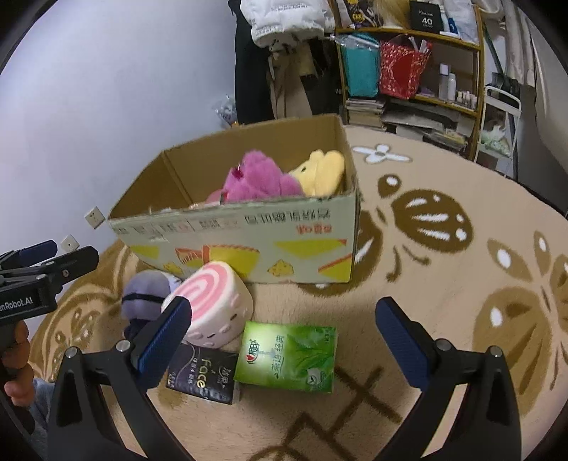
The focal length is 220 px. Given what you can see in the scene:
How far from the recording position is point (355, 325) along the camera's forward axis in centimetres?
17.7

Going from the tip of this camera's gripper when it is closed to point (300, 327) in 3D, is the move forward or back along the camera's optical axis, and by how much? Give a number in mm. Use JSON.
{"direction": "forward", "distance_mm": 30}

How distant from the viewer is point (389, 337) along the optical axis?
0.280 feet

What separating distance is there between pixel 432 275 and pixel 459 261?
0.045m

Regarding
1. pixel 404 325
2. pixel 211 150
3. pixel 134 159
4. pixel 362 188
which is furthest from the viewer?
pixel 134 159

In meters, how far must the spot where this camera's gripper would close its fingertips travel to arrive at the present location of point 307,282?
0.085

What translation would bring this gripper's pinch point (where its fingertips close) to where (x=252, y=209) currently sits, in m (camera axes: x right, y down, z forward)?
(-0.020, -0.053, 0.008)

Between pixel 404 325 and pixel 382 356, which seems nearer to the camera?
pixel 404 325

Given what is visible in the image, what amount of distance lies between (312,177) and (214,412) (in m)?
0.238

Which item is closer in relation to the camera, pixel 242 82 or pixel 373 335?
pixel 373 335

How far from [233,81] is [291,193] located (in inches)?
49.06

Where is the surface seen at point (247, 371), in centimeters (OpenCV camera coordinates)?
(-2.7, 10.3, 14.1)

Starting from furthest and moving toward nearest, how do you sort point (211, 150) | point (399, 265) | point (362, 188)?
point (362, 188) → point (211, 150) → point (399, 265)

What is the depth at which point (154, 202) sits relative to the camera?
0.836ft

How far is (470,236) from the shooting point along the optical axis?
0.200 m

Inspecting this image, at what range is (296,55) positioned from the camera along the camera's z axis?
0.797 metres

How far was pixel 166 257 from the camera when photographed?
0.208 metres

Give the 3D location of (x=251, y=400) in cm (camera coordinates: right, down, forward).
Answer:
(-2.7, 13.9, 14.5)

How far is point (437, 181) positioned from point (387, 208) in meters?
0.124

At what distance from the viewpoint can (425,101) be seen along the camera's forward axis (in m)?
0.707

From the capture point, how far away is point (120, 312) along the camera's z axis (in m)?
0.218

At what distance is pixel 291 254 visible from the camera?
174 millimetres

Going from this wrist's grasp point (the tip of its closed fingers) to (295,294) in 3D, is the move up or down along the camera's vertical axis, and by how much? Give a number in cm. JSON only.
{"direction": "down", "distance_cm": 2.2}

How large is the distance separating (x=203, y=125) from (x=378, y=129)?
3.032 feet

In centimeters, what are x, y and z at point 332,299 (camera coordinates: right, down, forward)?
(4.6, 6.1, 19.9)

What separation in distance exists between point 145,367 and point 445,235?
0.960 ft
